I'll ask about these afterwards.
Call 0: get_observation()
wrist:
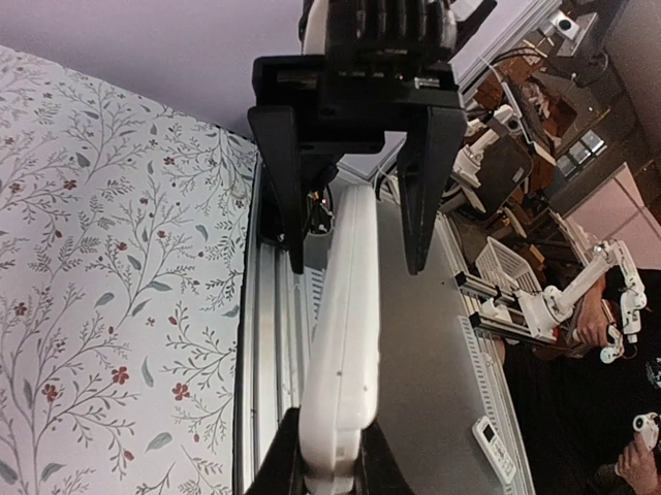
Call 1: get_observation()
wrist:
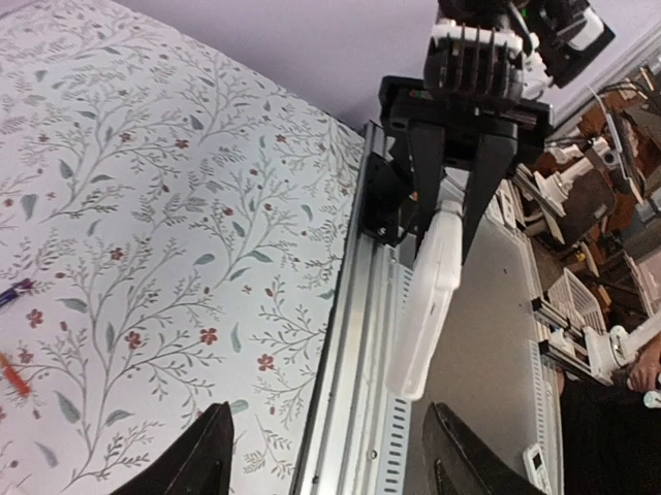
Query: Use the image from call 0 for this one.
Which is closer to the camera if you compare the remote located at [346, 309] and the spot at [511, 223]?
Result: Looks like the remote located at [346, 309].
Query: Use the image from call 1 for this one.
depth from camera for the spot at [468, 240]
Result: Its depth is about 0.183 m.
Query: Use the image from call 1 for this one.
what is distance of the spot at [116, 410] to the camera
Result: 0.236 m from the camera.
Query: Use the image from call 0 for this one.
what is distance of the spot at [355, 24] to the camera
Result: The depth is 0.087 m.
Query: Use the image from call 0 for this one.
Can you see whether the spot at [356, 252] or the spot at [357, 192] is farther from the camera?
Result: It's the spot at [357, 192].
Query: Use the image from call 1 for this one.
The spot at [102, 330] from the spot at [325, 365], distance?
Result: The distance is about 0.234 m.
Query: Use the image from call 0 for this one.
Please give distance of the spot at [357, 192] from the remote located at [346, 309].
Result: It comes to 0.081 m.
